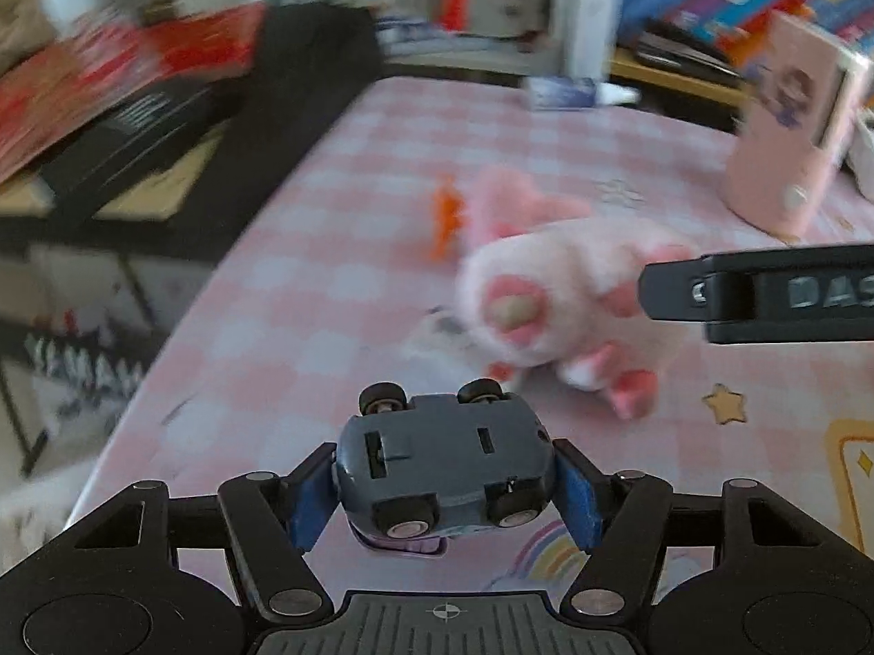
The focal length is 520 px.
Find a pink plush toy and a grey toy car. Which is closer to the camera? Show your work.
Pink plush toy: at (548, 279), depth: about 20.2 cm
Grey toy car: at (467, 460), depth: about 11.9 cm
Compare the depths: 11.9 < 20.2
Answer: grey toy car
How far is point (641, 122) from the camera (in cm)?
45.7
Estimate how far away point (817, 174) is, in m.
0.298
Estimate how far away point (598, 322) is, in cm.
20.2
